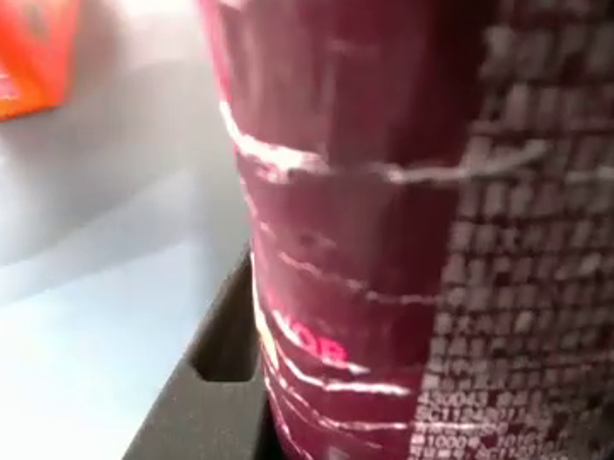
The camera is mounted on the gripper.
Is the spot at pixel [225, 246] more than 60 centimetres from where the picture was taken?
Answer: no
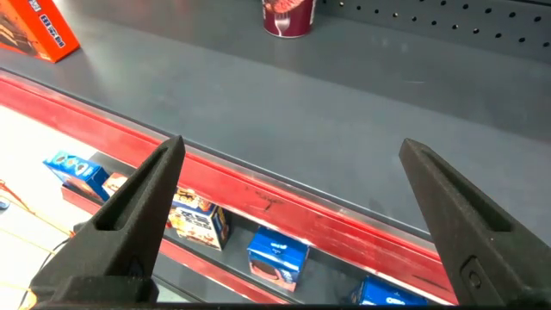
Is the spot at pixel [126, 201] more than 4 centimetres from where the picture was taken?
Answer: yes
